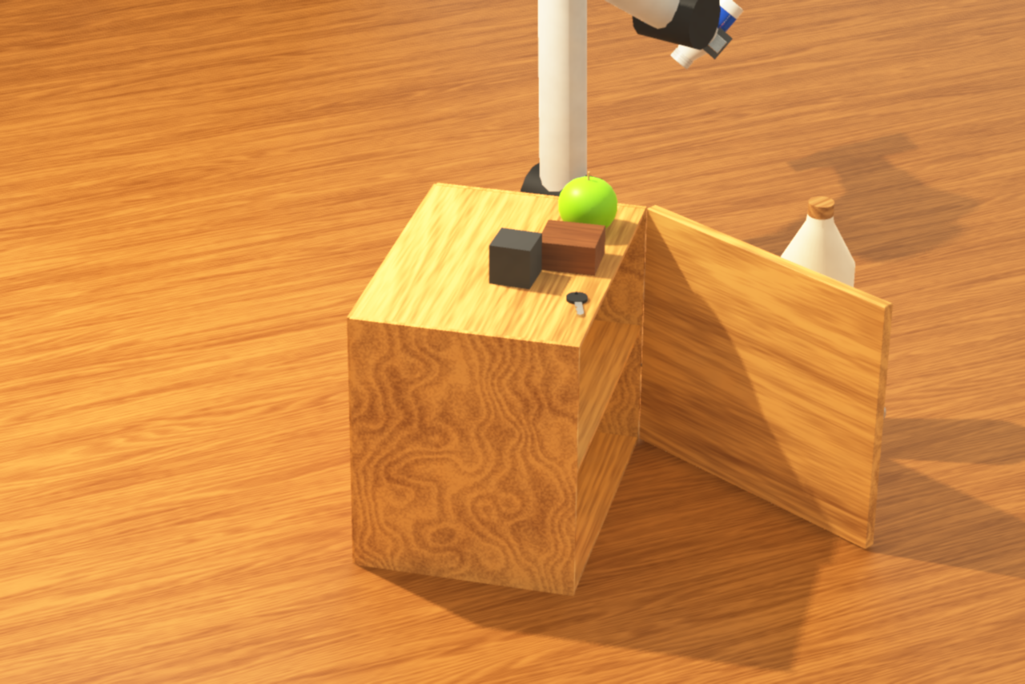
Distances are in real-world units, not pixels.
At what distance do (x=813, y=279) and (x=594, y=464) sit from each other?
1.289ft

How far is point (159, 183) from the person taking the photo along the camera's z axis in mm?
3940

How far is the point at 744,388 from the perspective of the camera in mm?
3147

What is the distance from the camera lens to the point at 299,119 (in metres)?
4.142

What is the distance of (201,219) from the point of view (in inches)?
151.06

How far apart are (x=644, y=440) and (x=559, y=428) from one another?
0.403 meters

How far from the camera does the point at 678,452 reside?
326.4cm

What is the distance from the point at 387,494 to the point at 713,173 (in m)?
1.142

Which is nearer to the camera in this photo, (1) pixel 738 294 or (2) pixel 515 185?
(1) pixel 738 294

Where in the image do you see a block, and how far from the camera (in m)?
(572, 247), 2.998 m

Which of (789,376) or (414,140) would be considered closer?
(789,376)

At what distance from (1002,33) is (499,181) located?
1.002 metres

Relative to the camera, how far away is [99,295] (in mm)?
3629

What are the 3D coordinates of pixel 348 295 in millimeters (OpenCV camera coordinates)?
(-216, -61, 3635)

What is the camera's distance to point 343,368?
11.349 ft

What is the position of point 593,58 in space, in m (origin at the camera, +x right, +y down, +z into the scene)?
(0.129, -0.450, 4.365)

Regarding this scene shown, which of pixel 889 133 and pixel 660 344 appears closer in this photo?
pixel 660 344

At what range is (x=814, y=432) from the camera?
3.089 m
